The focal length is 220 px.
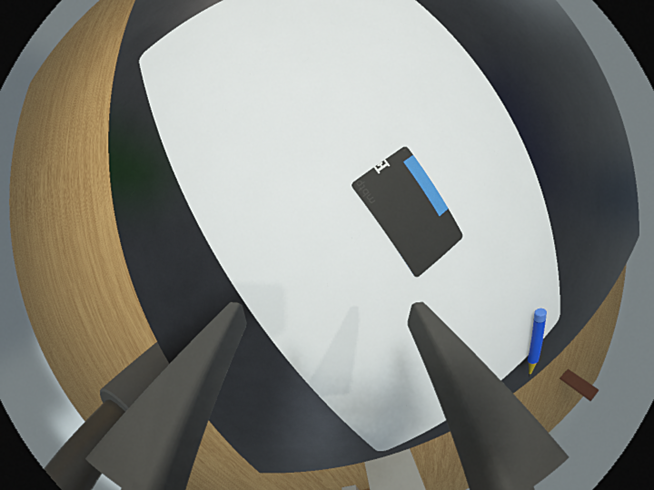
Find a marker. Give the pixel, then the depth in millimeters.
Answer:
(537, 338), 164 millimeters

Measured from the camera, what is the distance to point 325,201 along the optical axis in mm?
153

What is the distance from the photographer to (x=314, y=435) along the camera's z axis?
0.179 metres

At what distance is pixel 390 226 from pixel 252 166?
10.7cm

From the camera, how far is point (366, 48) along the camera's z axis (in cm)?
13.9

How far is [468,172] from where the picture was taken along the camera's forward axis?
15.4 cm

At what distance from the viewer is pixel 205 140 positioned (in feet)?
0.471

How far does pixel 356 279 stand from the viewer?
16.0 cm

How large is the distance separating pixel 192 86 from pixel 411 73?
0.620 ft

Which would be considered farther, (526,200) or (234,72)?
(526,200)

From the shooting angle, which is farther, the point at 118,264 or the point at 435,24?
the point at 118,264

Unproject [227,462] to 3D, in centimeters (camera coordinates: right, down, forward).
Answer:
(-85.3, 186.7, 114.0)

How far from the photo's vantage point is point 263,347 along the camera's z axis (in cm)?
16.4

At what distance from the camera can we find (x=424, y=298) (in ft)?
0.537

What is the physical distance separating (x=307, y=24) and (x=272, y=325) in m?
0.265

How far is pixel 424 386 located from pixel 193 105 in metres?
0.330

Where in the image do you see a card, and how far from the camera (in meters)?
[409, 210], 0.155 meters

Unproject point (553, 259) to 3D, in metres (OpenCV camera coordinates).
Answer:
(0.266, 0.017, 0.168)

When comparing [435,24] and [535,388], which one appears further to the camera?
[535,388]
